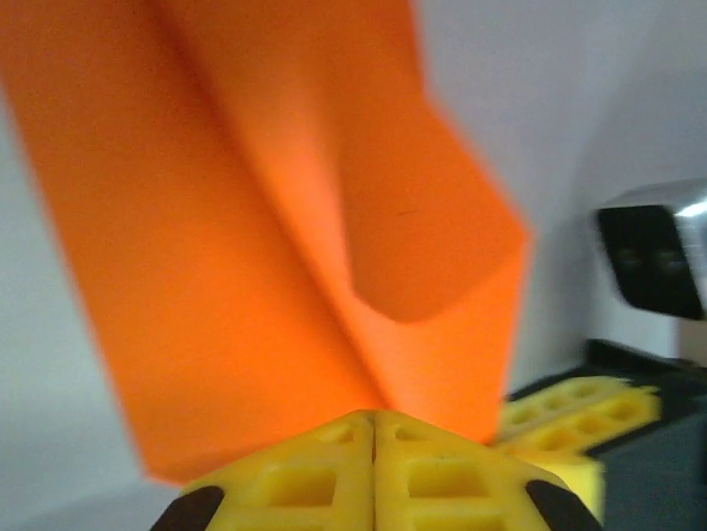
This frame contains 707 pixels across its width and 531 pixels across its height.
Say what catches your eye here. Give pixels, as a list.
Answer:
- paper plane (283, 212)

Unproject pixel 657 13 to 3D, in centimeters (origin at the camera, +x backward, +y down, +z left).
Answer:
(-20.6, -11.4, -13.8)

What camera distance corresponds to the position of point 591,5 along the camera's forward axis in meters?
0.18

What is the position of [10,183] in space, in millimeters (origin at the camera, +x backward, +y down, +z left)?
(-83, -14, 59)

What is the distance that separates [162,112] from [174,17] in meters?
0.02

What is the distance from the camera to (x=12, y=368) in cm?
8.6

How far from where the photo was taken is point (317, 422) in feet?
0.41

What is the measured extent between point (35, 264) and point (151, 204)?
23mm

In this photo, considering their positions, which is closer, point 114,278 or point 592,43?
point 114,278

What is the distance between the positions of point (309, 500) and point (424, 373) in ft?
0.17

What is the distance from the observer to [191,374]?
0.10 metres

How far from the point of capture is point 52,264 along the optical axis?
8.7 centimetres

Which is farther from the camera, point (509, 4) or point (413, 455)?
point (509, 4)

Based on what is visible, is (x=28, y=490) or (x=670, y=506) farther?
(x=670, y=506)

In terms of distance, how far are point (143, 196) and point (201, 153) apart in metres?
0.01

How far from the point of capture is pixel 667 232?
147 mm

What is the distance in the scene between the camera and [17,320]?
0.09 m

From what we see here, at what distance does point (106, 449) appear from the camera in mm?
96
